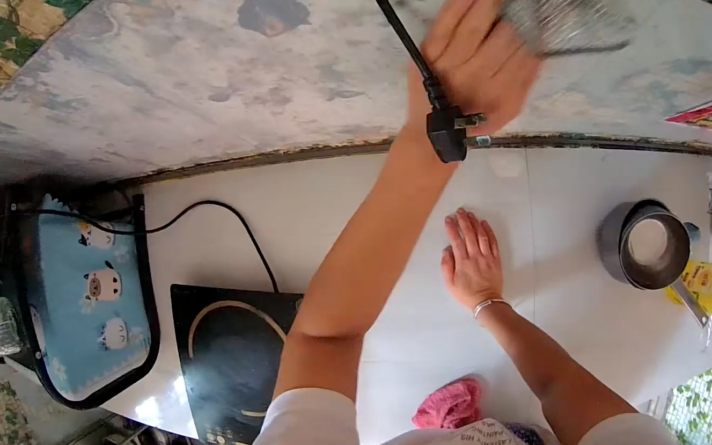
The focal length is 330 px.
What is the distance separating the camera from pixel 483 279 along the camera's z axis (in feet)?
1.613

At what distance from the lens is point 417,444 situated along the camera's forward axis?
24.7cm

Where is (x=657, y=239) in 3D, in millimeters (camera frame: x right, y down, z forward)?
(521, 28, 397)

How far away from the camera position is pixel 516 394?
524 millimetres

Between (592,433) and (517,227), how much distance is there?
0.381 m

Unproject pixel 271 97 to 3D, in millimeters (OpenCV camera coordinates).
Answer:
(-85, -121, 301)

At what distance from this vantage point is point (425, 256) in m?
0.686

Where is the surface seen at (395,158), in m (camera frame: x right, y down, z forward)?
(0.032, -0.053, 0.268)

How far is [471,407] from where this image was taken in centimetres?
49.7

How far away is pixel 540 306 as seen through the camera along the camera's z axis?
521 mm

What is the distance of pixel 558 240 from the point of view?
0.511 metres

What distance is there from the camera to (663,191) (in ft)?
1.490

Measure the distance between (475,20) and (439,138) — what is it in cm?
7.9

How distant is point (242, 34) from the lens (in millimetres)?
183
